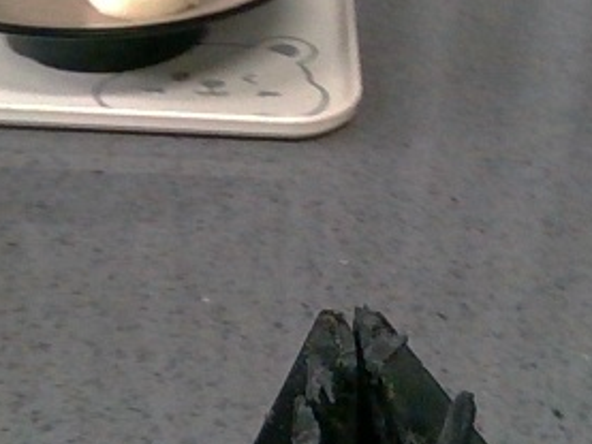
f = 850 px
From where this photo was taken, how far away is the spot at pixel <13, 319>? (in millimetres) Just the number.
290
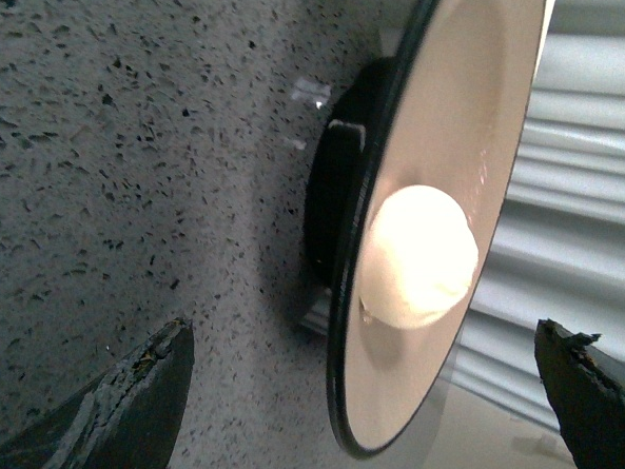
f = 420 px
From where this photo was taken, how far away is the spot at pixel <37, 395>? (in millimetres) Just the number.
91
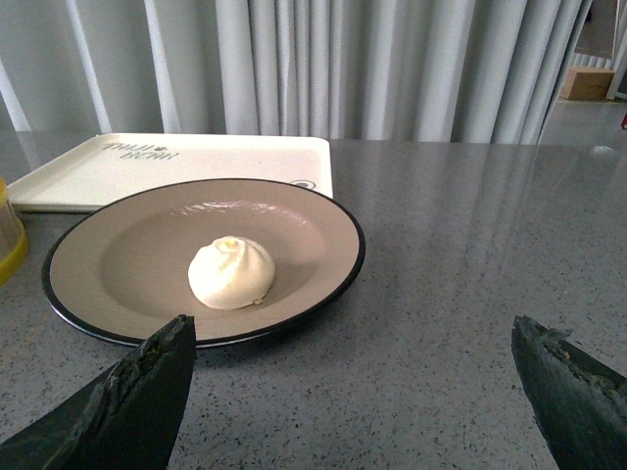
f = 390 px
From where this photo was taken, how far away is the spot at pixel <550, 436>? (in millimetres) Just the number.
86
